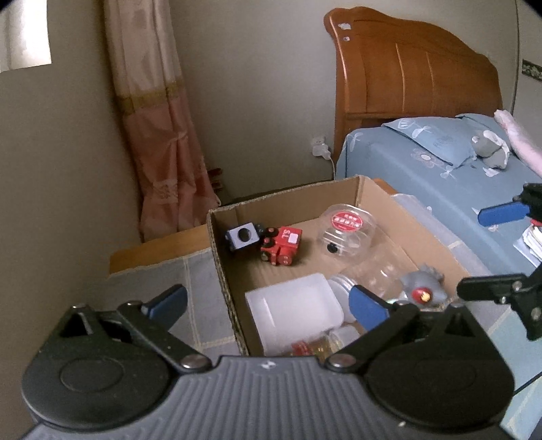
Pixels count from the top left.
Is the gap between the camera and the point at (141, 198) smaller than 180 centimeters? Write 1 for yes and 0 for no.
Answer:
1
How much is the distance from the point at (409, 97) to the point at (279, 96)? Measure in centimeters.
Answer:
68.2 centimeters
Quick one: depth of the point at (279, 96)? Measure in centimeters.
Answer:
107.2 centimeters
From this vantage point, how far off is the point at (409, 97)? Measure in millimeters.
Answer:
1030 millimeters
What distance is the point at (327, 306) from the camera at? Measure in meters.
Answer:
0.227 meters
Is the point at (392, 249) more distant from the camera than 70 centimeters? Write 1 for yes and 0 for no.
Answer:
0
